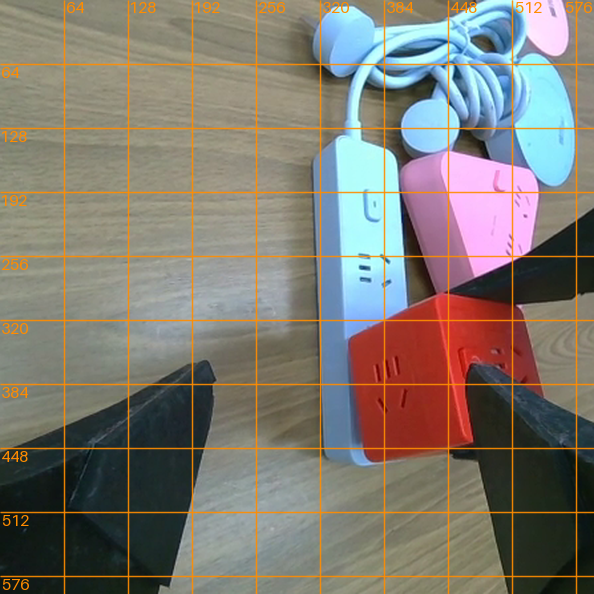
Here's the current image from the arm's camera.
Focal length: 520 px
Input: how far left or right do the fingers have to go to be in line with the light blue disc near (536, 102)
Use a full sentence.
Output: The left/right gap between the gripper fingers and the light blue disc near (536, 102) measures 14.0 centimetres to the right.
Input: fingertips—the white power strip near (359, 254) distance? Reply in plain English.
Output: Distance from the fingertips to the white power strip near (359, 254): 13.2 centimetres.
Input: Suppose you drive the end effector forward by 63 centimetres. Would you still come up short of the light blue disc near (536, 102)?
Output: No
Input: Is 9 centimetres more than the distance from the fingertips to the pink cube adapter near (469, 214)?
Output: No
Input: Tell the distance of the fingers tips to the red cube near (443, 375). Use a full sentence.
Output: From the end effector fingertips to the red cube near (443, 375) it is 6.3 centimetres.
